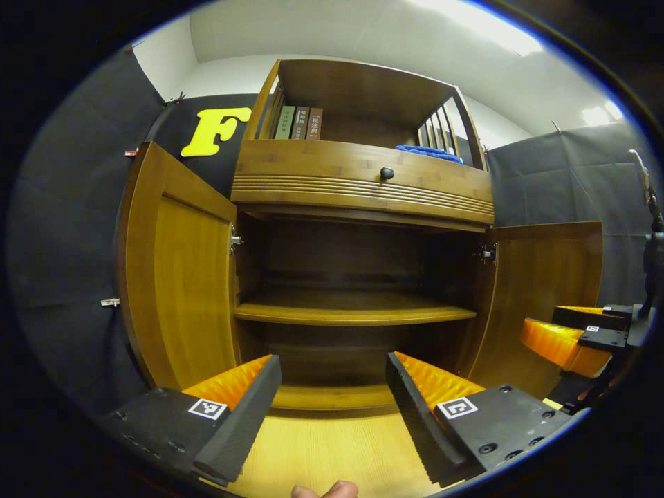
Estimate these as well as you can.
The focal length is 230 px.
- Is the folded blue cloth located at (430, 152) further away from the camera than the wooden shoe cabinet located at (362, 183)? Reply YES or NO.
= YES
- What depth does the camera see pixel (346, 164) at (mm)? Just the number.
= 389
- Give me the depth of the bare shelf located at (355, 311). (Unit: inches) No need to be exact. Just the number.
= 17
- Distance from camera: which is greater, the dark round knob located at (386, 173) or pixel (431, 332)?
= pixel (431, 332)
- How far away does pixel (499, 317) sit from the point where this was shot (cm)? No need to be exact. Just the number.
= 34
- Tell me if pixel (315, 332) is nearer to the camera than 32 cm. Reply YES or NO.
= NO
